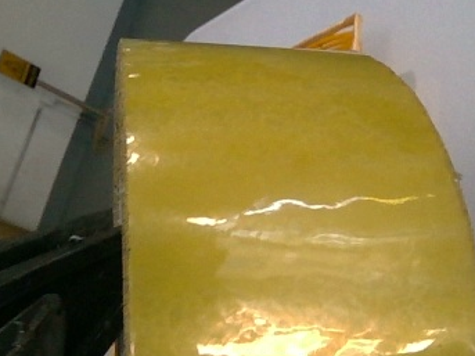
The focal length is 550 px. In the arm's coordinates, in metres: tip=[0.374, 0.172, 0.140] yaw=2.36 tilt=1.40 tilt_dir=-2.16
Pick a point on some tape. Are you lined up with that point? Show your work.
Tape: pixel (283, 280)
Where the gripper would land if lowered vertically: (284, 312)
Error right in the image ~ 0.013 m
Error up in the image ~ -0.006 m, after correcting for the viewing angle (in raw pixels, the point is above the landing spot)
Image right, in the arm's axes = (cos(yaw), sin(yaw)) = (cos(2.36), sin(2.36)) = (-0.710, 0.704)
Image up, in the arm's axes = (-sin(yaw), cos(yaw)) = (-0.704, -0.710)
Move = error right * image right + error up * image up = 0.013 * (-0.710, 0.704) + (-0.006) * (-0.704, -0.710) = (-0.005, 0.013) m
Target = tip + move = (0.374, 0.172) + (-0.005, 0.013) = (0.369, 0.185) m
Distance to move = sqrt((-0.005)**2 + 0.013**2) = 0.014 m
Lined up (within 0.02 m)? 0.014 < 0.02, so yes
